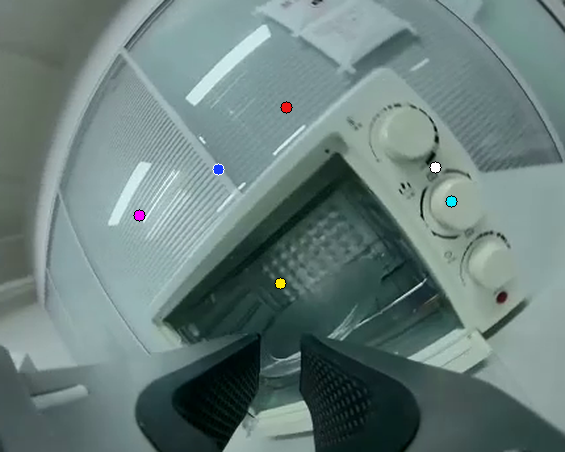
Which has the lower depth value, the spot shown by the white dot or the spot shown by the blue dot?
The spot shown by the white dot
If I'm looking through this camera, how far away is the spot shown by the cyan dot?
4.5 inches
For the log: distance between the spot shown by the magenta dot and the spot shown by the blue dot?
18.5 inches
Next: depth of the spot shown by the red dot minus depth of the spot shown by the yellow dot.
5.6 inches
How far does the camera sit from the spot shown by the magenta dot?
31.0 inches
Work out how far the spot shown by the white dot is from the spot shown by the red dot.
23.0 inches
